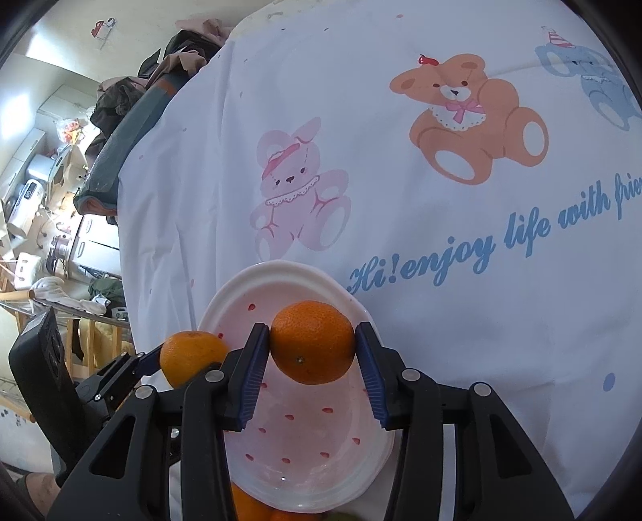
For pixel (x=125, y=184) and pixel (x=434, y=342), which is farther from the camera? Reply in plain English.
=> Checking pixel (x=125, y=184) against pixel (x=434, y=342), the farther from the camera turns out to be pixel (x=125, y=184).
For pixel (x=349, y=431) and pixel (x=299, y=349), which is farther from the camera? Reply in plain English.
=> Checking pixel (x=349, y=431) against pixel (x=299, y=349), the farther from the camera turns out to be pixel (x=349, y=431).
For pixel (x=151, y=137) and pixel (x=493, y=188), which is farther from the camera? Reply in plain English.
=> Checking pixel (x=151, y=137) against pixel (x=493, y=188), the farther from the camera turns out to be pixel (x=151, y=137).
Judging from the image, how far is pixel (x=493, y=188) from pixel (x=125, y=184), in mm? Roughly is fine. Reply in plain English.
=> The vector from pixel (x=493, y=188) to pixel (x=125, y=184) has a length of 533 mm.
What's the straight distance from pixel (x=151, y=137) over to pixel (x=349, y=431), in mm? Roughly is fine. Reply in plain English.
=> The distance from pixel (x=151, y=137) to pixel (x=349, y=431) is 592 mm.
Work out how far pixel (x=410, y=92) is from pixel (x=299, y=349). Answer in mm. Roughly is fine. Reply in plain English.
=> Pixel (x=410, y=92) and pixel (x=299, y=349) sit about 204 mm from each other.
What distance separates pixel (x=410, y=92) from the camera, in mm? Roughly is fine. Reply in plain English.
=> From where the picture was taken, pixel (x=410, y=92) is about 153 mm away.
